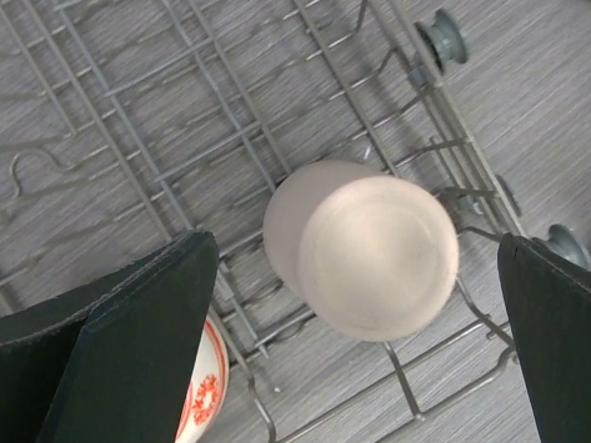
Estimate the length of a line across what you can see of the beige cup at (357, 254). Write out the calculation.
Actual size ~ 5.7 cm
Opposite edges: (332, 324), (386, 175)
Size in pixels = sqrt((386 - 332)**2 + (324 - 175)**2) = 158 px
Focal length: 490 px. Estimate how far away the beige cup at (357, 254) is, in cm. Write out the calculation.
Depth = focal length * actual size / size in pixels = 490 * 5.7 / 158 = 17.7 cm
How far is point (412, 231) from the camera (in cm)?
17.9
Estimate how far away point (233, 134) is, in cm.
30.3
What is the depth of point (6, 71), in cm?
29.0
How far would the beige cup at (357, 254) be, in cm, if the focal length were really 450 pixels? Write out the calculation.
Depth = focal length * actual size / size in pixels = 450 * 5.7 / 158 = 16.2 cm
